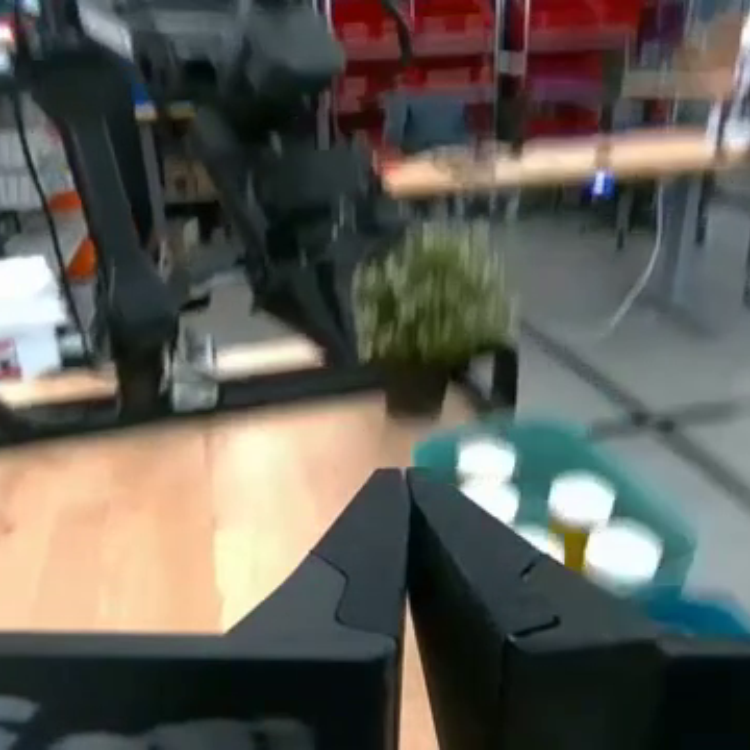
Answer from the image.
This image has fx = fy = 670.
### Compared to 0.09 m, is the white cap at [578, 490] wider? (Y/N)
N

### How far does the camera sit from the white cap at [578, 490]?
approx. 0.493 m

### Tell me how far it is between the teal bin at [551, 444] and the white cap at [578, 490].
approx. 0.080 m

